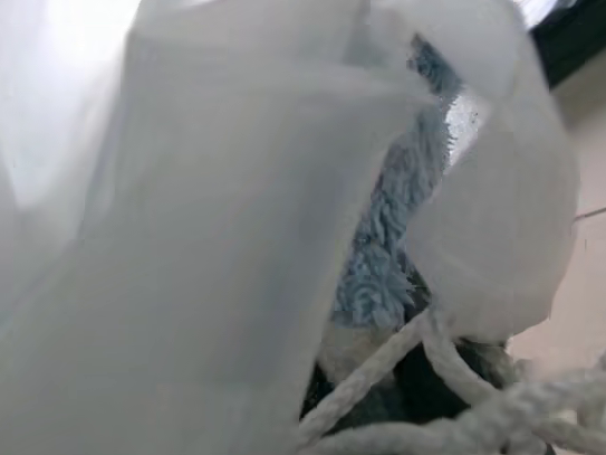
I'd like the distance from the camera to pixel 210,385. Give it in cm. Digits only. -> 8.5
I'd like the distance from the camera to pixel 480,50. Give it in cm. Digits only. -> 9.5
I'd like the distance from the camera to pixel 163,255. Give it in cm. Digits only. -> 9.3
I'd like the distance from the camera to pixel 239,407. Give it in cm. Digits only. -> 8.1
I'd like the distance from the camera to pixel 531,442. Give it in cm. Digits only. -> 6.9
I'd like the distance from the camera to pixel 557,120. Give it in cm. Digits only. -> 9.3
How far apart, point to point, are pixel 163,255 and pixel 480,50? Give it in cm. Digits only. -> 8.1
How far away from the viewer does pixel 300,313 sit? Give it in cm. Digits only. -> 8.8
